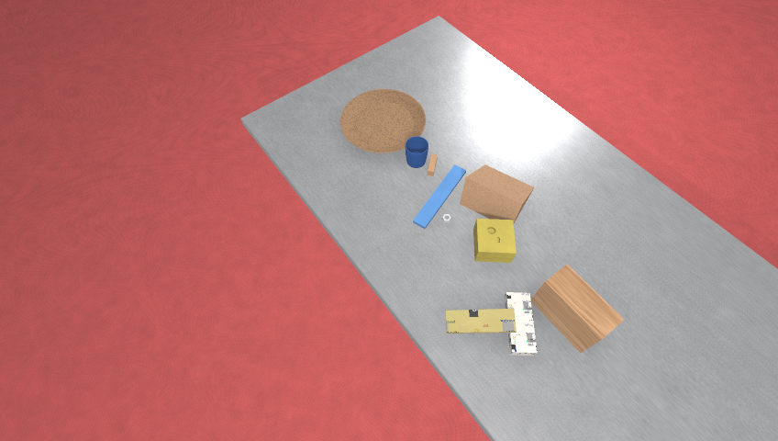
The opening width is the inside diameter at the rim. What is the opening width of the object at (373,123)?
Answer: 0.203 m
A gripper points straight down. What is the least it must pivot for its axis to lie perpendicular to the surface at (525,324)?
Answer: 0 degrees
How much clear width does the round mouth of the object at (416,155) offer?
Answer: 0.049 m
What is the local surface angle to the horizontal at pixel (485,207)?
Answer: 90 degrees
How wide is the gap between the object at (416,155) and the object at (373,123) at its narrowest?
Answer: 0.007 m
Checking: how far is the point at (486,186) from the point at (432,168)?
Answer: 0.160 m
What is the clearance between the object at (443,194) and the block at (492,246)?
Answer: 0.086 m
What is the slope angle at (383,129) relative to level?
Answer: 0 degrees
